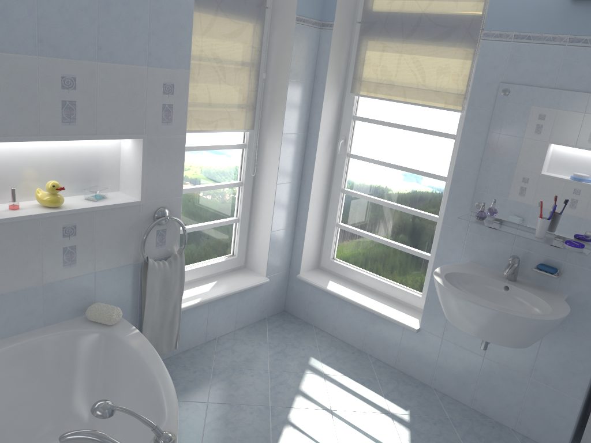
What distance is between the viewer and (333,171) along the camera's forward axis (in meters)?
3.63

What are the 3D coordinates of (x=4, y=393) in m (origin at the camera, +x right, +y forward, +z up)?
(-1.24, 2.18, -0.73)

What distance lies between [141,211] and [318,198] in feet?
4.48

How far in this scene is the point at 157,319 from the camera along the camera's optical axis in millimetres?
2831

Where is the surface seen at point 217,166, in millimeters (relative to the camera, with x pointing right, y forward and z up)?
(-487, 3211, 346)

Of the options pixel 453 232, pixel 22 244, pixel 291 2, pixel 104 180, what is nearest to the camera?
pixel 22 244

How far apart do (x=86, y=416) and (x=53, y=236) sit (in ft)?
2.77

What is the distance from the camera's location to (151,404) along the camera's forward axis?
6.91 ft

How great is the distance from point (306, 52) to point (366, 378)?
6.75ft

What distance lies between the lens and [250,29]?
120 inches

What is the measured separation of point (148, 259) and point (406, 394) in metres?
1.67

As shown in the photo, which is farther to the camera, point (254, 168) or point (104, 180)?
point (254, 168)

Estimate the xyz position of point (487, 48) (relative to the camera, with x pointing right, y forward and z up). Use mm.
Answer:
(982, 2620, 888)

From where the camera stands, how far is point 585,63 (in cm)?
235

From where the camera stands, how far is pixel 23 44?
6.55 ft

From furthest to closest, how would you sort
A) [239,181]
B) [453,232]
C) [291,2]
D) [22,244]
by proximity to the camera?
[239,181]
[291,2]
[453,232]
[22,244]

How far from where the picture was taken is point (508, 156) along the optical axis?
2624 mm

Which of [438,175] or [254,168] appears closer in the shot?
[438,175]

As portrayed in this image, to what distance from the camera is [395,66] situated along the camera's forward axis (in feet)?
10.4

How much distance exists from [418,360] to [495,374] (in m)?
0.47

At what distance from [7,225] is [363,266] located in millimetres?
2227

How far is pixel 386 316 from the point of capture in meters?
3.22
